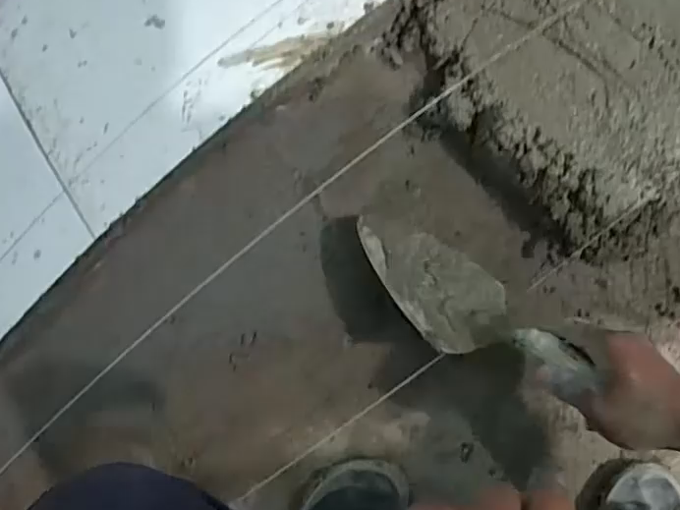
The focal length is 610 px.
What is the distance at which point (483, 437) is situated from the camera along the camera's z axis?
0.584 metres

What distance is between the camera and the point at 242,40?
55.8 centimetres

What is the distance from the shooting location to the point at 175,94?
57.4cm

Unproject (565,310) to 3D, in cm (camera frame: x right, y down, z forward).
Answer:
(21.9, 5.3, 56.4)

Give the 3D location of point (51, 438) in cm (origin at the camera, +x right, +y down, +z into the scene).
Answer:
(-35.8, 21.6, 66.0)

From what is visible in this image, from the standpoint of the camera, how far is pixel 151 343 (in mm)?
631

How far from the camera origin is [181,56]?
0.572 metres

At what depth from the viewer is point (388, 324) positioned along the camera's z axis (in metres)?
0.601

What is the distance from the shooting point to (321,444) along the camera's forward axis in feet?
1.972

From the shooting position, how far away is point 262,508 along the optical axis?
61.3 centimetres

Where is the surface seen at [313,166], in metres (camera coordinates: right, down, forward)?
(-0.027, -0.089, 0.608)

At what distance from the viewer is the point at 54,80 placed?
595mm
